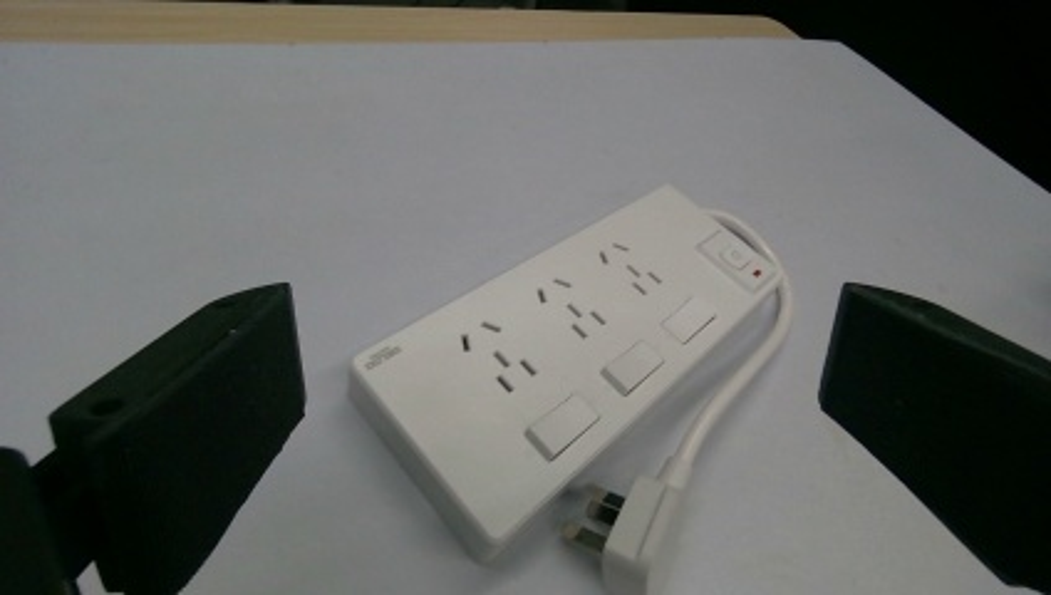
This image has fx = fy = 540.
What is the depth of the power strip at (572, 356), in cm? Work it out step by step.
Real size ≈ 8.5 cm
Edge pixels: (497, 277), (634, 421)
Size in pixels = √((634 - 497)² + (421 - 277)²) = 199 px
Distance = focal length × real size / size in pixels = 540 × 8.5 / 199 = 23.1 cm
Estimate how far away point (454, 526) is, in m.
0.189
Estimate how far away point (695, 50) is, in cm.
50.5
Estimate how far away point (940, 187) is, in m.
0.452
